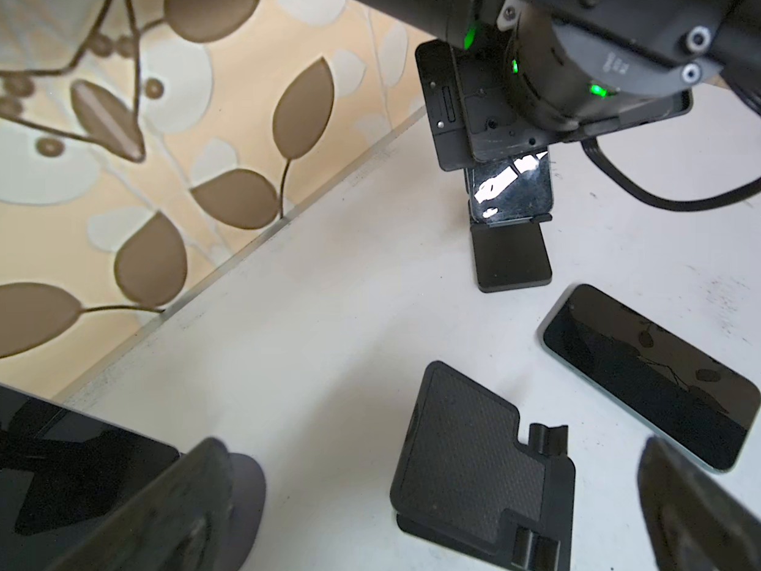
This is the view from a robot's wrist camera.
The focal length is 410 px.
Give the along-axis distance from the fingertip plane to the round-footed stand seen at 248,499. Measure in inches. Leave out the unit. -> 5.1
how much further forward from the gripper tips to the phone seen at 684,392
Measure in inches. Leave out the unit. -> 6.1
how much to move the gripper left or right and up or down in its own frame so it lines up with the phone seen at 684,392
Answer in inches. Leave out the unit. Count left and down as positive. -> (-7.3, 5.9)
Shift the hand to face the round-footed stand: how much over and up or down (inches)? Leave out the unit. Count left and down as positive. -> (5.5, 8.7)
